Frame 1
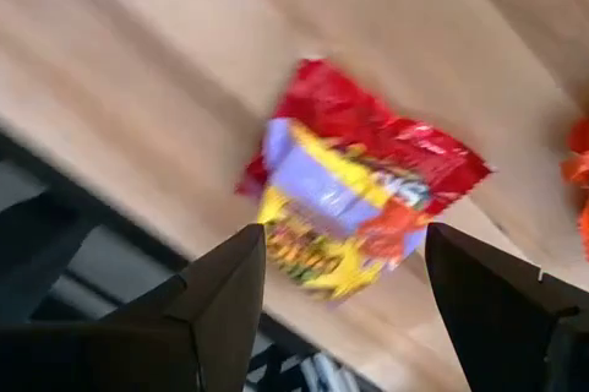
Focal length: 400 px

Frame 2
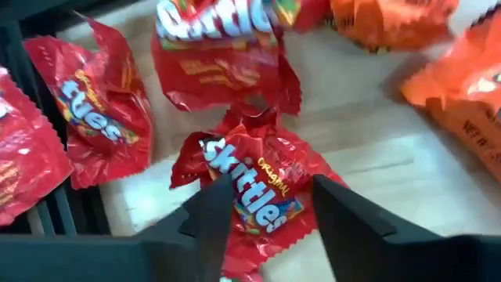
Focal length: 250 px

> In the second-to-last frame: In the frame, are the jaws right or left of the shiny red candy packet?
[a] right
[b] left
b
